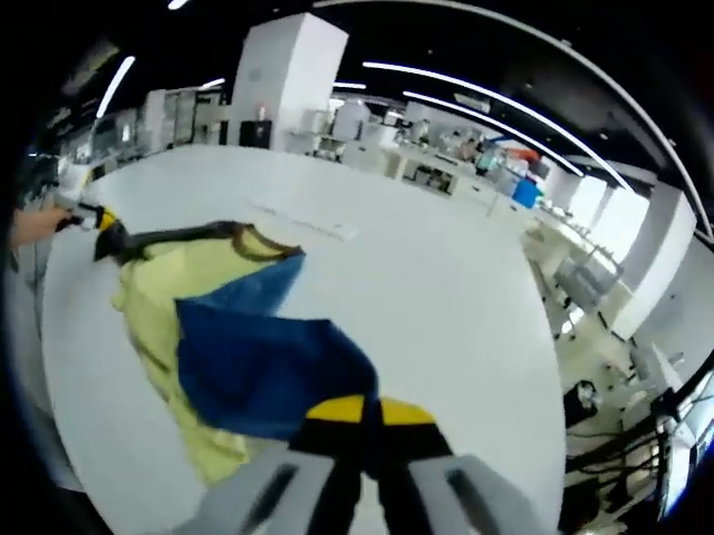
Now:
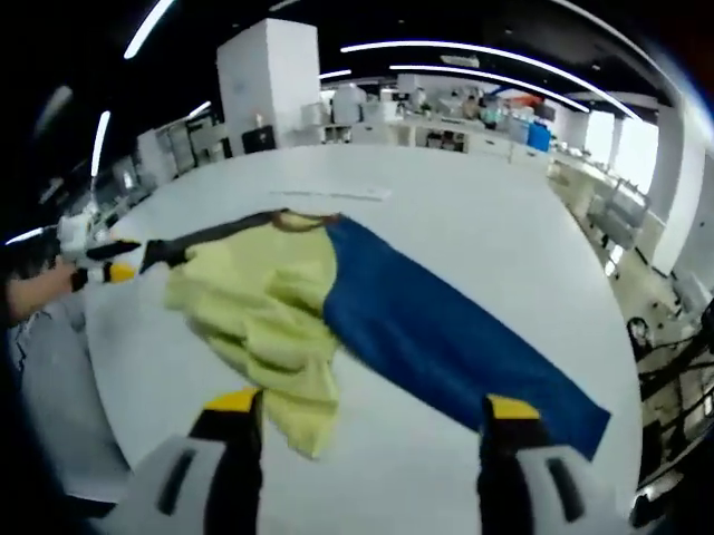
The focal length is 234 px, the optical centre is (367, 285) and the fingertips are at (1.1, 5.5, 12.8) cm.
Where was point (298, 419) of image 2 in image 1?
[208, 457]
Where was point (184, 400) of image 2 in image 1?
[110, 416]
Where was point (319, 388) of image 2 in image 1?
[229, 439]
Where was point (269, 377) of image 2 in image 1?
[187, 414]
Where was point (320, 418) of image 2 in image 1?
[227, 462]
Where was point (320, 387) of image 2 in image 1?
[230, 438]
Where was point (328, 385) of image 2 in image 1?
[237, 438]
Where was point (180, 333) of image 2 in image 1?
[118, 338]
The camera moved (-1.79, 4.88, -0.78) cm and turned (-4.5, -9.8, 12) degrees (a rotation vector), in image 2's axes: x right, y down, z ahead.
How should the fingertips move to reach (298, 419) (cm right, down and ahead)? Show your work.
Same point in image 1: (208, 457)
Lens distortion: too large to triangulate
Estimated depth ≈ 15.7 cm
Right of the camera ≈ -5.4 cm
Down from the camera ≈ 10.5 cm
From the fingertips = (right, down, depth) - fingertips = (-5.4, 10.5, 15.7) - (1.1, 5.5, 12.8) = (-6.5, 5.0, 2.9) cm
Between the fingers? no
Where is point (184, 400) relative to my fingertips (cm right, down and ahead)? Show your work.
Same point in image 1: (110, 416)
Lens distortion: too large to triangulate
Estimated depth ≈ 16.0 cm
Right of the camera ≈ -18.3 cm
Down from the camera ≈ 11.5 cm
From the fingertips = (right, down, depth) - fingertips = (-18.3, 11.5, 16.0) - (1.1, 5.5, 12.8) = (-19.4, 6.0, 3.2) cm
Between the fingers? no
